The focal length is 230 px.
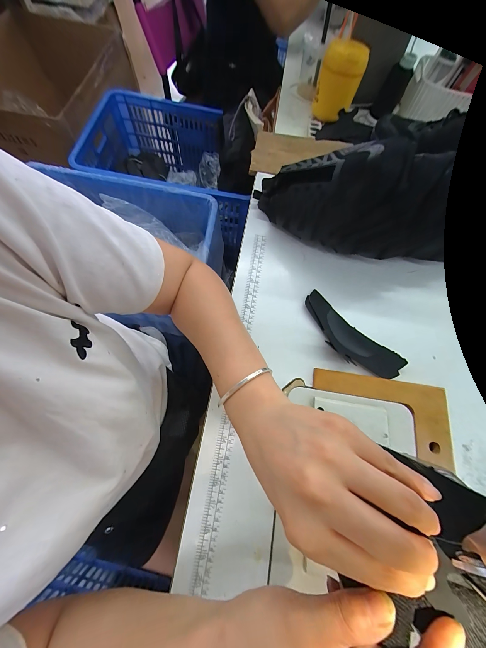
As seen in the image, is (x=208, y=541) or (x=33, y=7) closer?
(x=208, y=541)

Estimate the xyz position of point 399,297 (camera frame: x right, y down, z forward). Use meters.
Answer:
(0.286, -0.049, 0.422)

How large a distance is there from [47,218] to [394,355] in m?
0.446

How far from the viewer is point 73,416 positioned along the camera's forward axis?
0.181m

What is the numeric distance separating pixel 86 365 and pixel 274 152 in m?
0.598

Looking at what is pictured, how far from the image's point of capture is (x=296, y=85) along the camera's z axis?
626mm

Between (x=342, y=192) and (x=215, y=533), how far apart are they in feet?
1.579

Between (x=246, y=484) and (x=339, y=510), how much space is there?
0.228m

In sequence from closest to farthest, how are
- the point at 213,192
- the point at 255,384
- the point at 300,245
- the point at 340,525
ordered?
the point at 340,525
the point at 255,384
the point at 300,245
the point at 213,192

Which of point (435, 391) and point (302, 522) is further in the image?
point (435, 391)

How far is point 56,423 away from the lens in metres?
0.172

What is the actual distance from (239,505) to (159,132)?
1232 mm

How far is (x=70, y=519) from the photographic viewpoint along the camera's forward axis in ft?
0.625

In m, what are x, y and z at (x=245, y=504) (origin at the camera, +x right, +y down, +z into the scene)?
(0.004, 0.236, 0.300)

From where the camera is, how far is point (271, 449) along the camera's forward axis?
155 mm

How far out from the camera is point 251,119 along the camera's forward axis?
2.087ft

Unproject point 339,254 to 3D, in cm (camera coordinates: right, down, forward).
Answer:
(17.6, -12.7, 42.0)

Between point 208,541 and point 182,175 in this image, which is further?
point 182,175

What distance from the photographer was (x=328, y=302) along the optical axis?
395 millimetres

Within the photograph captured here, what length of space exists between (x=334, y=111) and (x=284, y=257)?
44.2 cm

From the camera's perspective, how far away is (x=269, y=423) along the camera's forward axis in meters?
0.171

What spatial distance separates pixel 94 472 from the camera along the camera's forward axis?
20.7 centimetres

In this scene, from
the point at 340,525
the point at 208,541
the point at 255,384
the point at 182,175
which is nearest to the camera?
the point at 340,525
